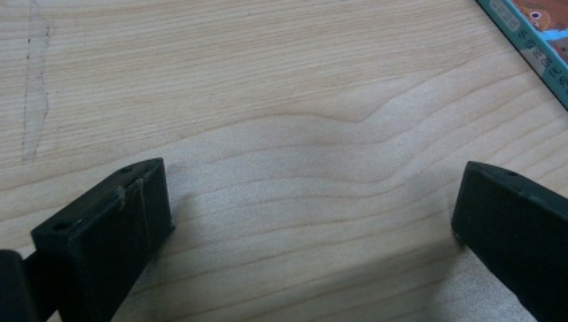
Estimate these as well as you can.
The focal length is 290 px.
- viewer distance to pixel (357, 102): 12.4 cm
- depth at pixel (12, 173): 10.4 cm
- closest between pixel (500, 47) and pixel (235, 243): pixel (235, 243)
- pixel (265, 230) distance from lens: 10.1 cm
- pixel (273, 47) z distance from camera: 13.6 cm
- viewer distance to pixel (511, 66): 13.2 cm
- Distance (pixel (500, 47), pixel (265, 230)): 13.9 cm
